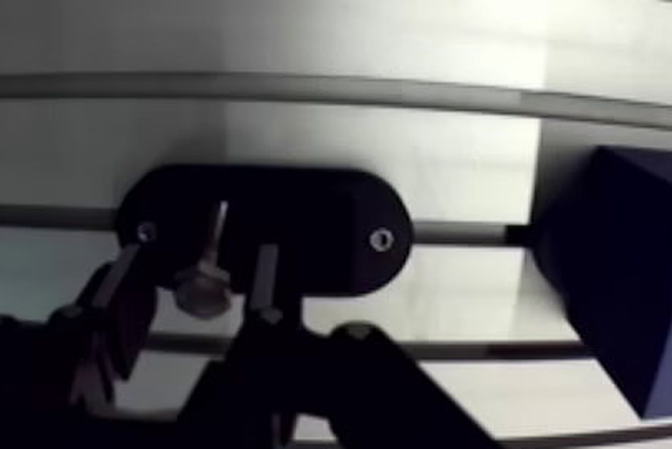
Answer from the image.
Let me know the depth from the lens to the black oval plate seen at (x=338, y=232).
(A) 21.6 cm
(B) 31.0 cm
A
